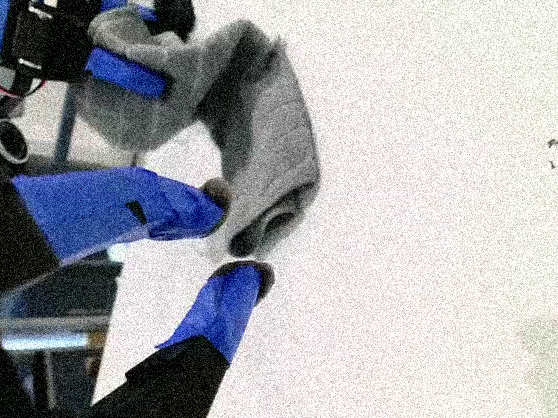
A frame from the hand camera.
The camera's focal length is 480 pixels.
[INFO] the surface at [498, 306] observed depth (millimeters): 205
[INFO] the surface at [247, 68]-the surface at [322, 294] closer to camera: surface at [322, 294]
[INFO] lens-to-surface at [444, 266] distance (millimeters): 233
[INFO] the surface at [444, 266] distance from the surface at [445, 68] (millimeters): 101
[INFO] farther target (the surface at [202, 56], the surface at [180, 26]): surface at [180, 26]
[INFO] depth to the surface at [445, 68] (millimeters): 248
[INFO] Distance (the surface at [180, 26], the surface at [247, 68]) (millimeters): 305
